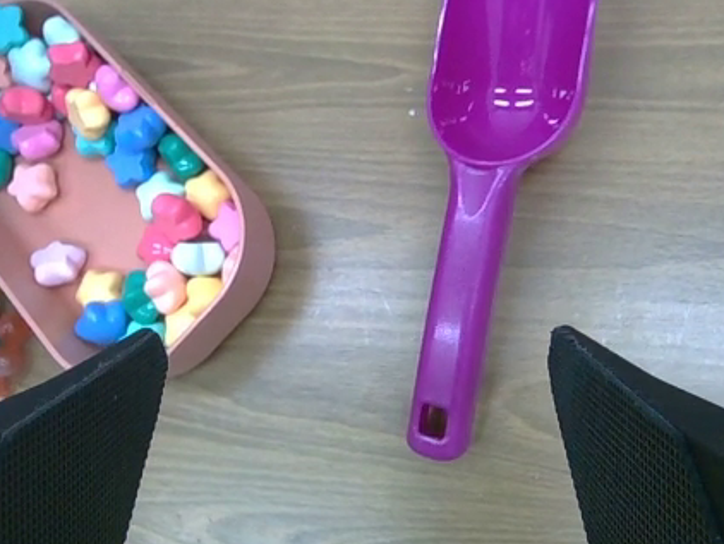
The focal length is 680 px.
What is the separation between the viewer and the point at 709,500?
76 mm

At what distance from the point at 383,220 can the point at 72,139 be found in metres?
0.16

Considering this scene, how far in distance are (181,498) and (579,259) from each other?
0.653 ft

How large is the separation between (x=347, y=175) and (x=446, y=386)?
4.21 inches

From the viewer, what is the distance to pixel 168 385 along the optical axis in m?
0.31

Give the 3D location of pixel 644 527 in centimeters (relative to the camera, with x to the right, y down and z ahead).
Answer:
(4.1, 3.7, 9.6)

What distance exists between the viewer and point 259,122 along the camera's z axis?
12.45 inches

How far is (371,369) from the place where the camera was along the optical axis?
0.938 ft

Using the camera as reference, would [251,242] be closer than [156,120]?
Yes

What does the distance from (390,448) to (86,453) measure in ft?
0.60

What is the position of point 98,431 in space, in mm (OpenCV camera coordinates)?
(-45, 27, 116)

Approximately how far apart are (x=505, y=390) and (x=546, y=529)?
0.06m

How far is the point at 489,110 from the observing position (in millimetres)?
258

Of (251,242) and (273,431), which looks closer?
(251,242)

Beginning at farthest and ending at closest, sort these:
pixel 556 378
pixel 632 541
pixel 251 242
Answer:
1. pixel 251 242
2. pixel 556 378
3. pixel 632 541

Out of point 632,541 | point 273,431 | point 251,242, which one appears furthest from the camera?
point 273,431

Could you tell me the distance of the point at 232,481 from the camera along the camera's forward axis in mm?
294

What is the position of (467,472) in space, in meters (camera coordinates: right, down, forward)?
(0.042, 0.080, 0.270)

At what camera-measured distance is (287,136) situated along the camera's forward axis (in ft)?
1.02

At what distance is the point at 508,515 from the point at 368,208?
139 mm

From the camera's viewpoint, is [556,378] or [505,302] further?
[505,302]

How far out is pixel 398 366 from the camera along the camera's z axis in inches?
11.14

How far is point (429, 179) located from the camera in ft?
0.96
